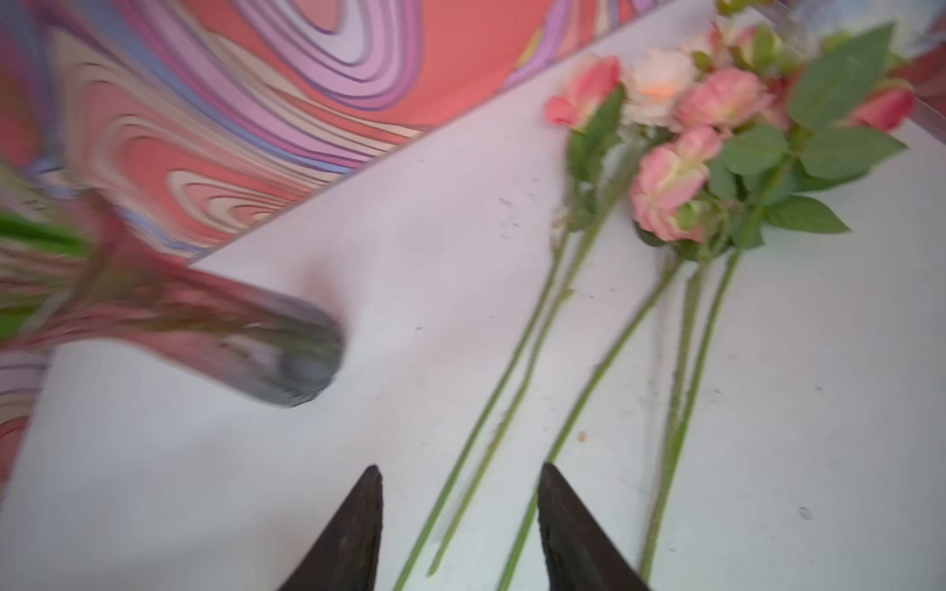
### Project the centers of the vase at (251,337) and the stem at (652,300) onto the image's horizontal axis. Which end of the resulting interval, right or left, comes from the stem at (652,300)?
Right

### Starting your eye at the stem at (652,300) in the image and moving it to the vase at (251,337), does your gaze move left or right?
Left

